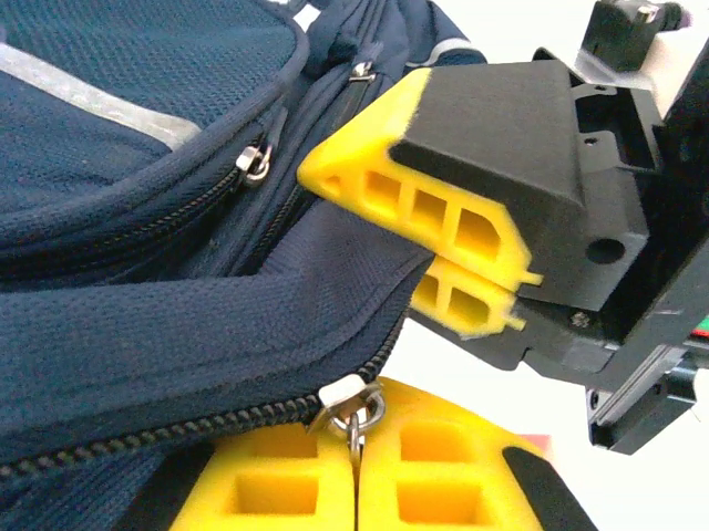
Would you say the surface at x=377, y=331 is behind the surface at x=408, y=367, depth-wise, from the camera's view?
No.
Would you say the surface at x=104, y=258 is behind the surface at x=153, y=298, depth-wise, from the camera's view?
Yes.
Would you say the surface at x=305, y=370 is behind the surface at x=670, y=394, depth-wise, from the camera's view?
No.
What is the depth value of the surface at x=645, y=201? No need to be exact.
I'd estimate 8 centimetres.
